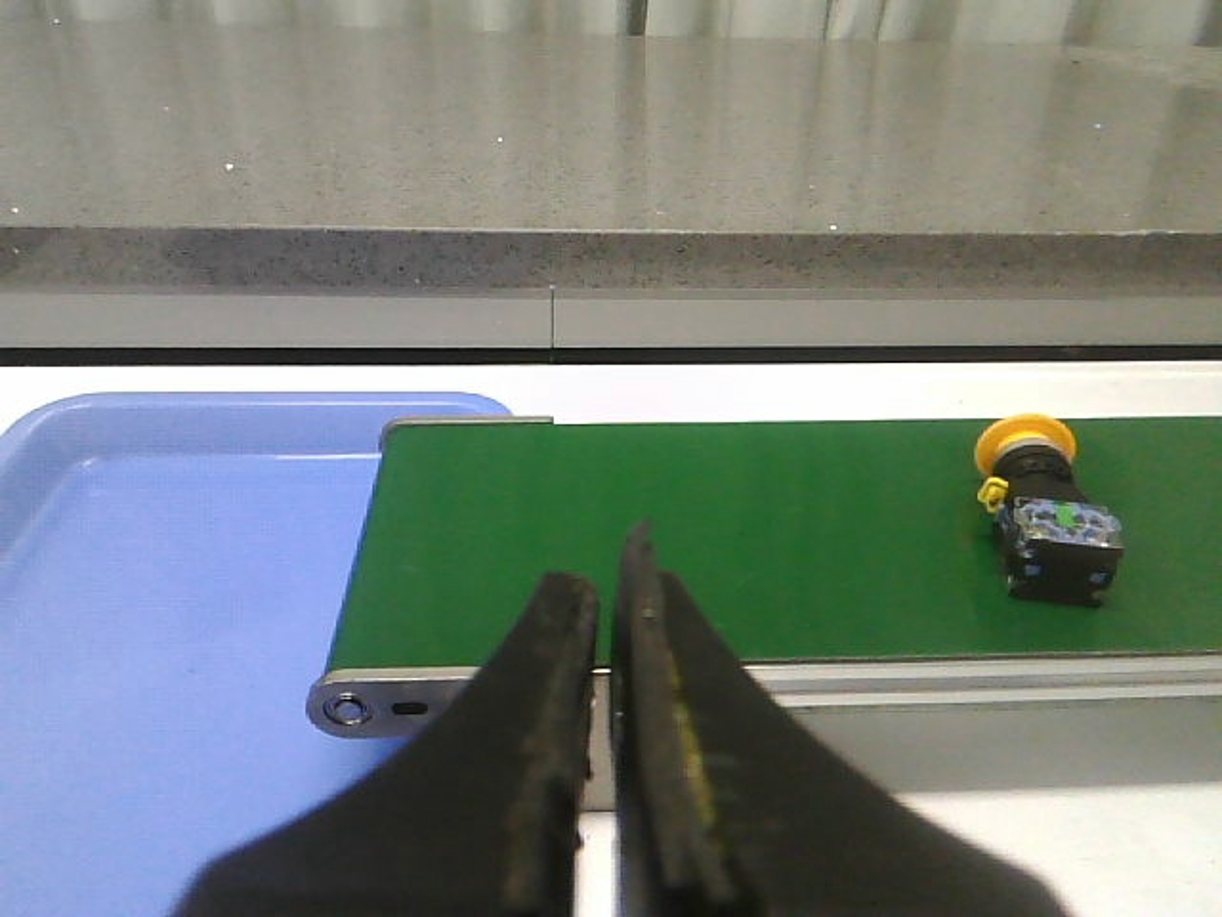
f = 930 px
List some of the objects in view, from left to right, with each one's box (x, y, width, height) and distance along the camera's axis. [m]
blue plastic tray: [0, 394, 506, 523]; 0.446 m
green board: [328, 418, 894, 253]; 0.371 m

